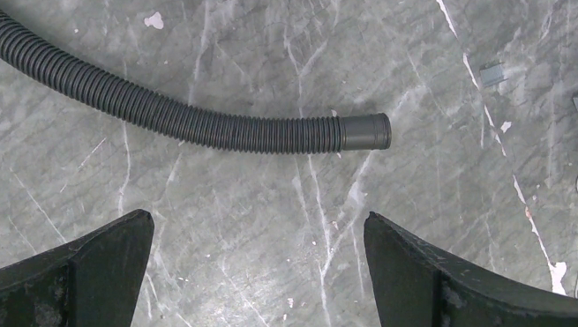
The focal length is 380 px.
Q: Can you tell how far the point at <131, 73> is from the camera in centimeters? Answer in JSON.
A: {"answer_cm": 25.5}
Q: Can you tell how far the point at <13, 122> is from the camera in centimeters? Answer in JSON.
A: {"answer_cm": 25.1}
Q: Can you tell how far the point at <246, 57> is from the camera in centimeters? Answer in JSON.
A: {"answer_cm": 26.1}
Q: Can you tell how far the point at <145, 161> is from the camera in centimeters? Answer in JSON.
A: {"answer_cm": 26.3}
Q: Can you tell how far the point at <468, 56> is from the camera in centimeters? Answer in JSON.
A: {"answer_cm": 27.7}
